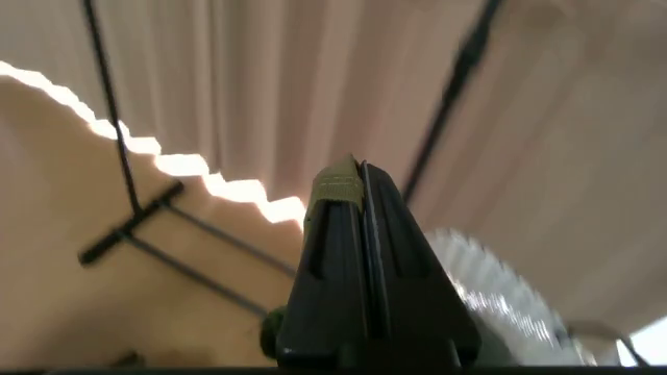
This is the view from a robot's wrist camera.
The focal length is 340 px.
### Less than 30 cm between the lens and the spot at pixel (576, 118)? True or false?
false

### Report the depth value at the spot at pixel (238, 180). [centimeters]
115.7 cm.

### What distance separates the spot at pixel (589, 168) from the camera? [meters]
Maybe 0.776 m.

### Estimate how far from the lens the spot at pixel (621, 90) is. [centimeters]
It's 66.4 cm away.

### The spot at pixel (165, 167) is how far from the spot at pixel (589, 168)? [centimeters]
Estimated: 122.7 cm.

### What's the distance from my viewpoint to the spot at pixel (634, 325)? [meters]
That's 0.838 m.

